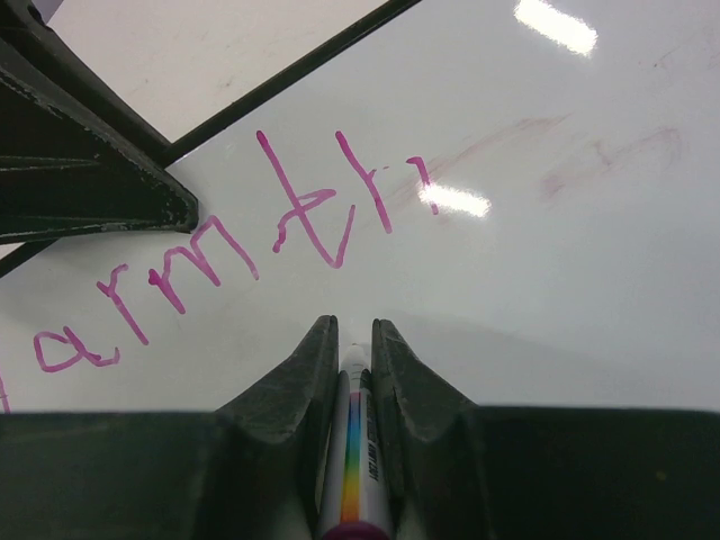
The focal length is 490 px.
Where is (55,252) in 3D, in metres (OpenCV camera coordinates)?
(-0.116, -0.007, 0.185)

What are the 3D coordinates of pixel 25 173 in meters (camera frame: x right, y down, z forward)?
(-0.108, -0.031, 0.157)

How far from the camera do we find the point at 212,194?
7.08 inches

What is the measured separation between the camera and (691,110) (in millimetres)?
168

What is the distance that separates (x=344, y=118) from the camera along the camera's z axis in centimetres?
17.4

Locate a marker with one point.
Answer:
(354, 483)

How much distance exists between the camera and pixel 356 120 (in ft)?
0.570

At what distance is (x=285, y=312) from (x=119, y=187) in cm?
7.2

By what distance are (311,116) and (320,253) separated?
0.049m

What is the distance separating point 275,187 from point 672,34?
0.485 feet

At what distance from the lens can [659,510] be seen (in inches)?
1.15

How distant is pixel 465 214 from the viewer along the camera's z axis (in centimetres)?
17.7

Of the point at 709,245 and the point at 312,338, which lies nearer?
the point at 312,338

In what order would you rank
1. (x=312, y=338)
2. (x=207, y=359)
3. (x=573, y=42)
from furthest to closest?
(x=207, y=359) > (x=573, y=42) > (x=312, y=338)

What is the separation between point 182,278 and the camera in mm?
185

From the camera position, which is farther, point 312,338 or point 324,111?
point 324,111

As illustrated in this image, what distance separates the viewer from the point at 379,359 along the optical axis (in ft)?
0.377

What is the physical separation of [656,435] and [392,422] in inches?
1.74
